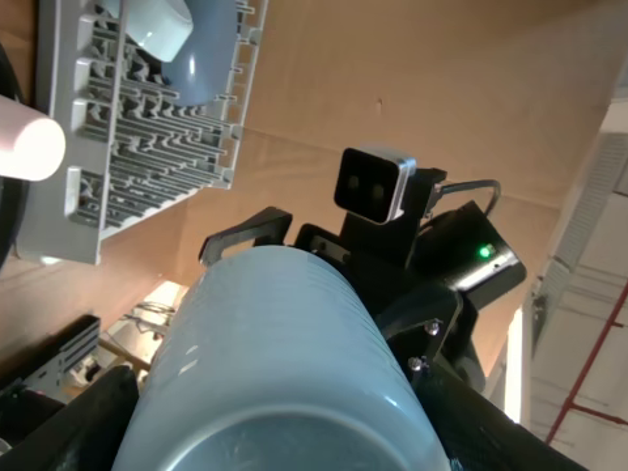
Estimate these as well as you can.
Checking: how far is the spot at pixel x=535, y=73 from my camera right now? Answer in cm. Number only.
78.3
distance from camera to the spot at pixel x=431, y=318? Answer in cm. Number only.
22.7
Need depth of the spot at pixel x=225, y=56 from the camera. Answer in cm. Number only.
62.1
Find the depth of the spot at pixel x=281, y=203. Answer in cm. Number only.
92.1
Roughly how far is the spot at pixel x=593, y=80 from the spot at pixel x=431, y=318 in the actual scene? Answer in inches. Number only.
29.8
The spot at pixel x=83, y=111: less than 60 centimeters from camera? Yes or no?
yes
